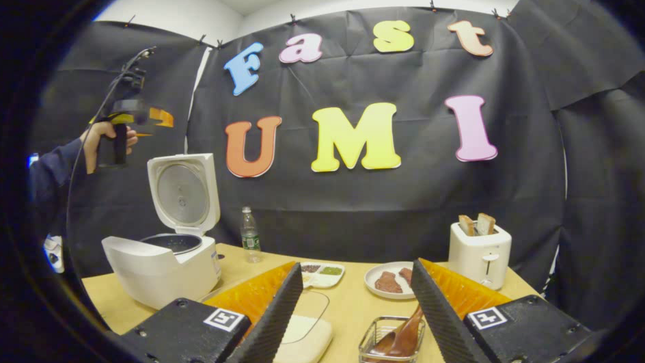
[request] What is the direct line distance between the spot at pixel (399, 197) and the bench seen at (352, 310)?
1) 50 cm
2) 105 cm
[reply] 1
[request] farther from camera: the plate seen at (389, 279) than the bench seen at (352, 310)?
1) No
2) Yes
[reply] 2
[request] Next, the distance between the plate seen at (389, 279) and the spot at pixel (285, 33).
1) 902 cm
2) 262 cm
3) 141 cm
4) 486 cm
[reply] 3
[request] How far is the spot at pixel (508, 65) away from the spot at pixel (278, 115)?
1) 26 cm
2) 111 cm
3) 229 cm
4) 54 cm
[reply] 2
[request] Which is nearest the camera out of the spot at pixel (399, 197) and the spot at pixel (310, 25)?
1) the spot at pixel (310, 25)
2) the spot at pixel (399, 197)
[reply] 2
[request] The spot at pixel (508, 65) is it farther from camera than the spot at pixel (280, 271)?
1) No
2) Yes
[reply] 2
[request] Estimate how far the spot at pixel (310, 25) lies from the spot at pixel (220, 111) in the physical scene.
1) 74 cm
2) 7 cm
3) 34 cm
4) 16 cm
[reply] 1
